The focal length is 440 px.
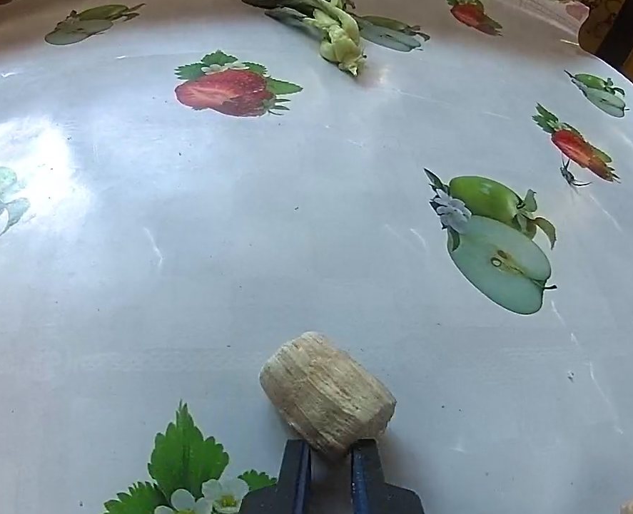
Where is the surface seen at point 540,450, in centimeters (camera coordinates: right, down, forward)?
(8.4, 6.9, 13.7)

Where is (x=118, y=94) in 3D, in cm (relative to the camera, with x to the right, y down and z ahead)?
(-11.8, -10.3, 23.5)

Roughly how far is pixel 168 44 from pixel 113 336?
24.3 centimetres

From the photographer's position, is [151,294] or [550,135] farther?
[550,135]

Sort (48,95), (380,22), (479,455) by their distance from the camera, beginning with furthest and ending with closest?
(380,22)
(48,95)
(479,455)

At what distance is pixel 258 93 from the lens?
25.1 centimetres

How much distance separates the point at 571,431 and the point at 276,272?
0.134 m

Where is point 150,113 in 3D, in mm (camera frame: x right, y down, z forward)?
(-91, -83, 224)

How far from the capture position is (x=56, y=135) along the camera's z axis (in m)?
0.205

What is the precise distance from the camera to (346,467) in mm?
123

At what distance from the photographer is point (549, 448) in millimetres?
138

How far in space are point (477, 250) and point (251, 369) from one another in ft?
0.391

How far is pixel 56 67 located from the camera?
257 millimetres

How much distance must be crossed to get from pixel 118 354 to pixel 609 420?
199 mm

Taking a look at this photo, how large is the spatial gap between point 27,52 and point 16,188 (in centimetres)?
19.3

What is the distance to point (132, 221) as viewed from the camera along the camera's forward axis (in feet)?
0.566

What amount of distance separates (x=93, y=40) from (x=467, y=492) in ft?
1.240

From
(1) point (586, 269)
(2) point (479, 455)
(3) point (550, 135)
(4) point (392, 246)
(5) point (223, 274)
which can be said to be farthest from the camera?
(3) point (550, 135)

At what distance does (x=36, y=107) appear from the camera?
0.730 ft

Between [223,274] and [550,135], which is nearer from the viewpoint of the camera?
[223,274]

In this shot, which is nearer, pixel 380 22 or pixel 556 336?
pixel 556 336

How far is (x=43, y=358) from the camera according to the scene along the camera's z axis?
0.128 metres

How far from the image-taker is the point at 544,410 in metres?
0.148
